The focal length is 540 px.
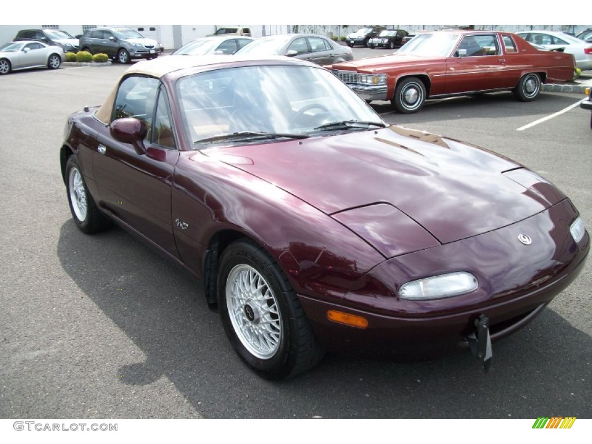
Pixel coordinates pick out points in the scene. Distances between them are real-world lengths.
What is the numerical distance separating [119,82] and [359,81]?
6.81 m

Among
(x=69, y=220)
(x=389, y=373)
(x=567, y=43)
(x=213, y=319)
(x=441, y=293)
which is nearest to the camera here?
(x=441, y=293)

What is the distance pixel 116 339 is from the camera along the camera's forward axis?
3.17m

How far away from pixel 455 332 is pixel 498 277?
30 centimetres

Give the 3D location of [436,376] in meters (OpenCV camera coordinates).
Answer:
(0.71, 0.78, 2.73)

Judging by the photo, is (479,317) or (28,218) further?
(28,218)

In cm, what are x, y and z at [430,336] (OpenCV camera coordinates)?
(56, 47, 224)

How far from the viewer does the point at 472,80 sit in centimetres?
1100

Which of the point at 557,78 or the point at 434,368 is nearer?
the point at 434,368

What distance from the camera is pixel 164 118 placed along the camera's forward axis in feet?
11.4

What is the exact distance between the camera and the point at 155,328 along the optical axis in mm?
3271

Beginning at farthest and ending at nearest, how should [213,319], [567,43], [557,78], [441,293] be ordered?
[567,43]
[557,78]
[213,319]
[441,293]

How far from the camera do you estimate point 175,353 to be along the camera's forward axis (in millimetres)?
3016

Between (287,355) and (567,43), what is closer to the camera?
(287,355)

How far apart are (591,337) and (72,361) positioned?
2856 mm

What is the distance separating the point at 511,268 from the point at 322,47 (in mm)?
11809

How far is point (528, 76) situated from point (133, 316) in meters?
10.9

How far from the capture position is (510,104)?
1158 centimetres

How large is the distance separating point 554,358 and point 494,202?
2.92ft

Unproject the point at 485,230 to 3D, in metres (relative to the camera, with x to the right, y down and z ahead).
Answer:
(0.87, 0.04, 2.47)

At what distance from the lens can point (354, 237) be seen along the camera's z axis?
2.34m

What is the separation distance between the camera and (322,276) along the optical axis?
2328 mm

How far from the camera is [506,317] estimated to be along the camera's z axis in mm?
2344
